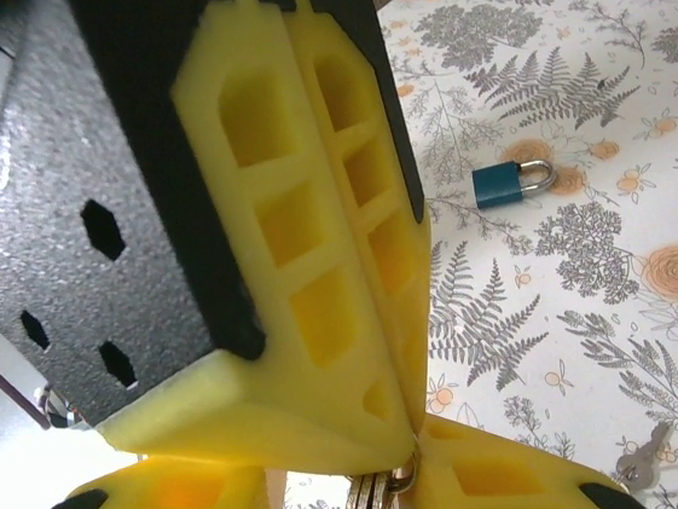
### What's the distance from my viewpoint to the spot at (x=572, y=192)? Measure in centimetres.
about 35.4 centimetres

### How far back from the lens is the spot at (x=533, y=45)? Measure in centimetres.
about 46.4 centimetres

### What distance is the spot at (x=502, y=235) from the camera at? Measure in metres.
about 0.358 metres

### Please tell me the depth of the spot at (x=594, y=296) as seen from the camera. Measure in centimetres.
about 30.4 centimetres

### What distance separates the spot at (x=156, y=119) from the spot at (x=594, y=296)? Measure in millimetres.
about 323 millimetres

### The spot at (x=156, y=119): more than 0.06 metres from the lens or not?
no

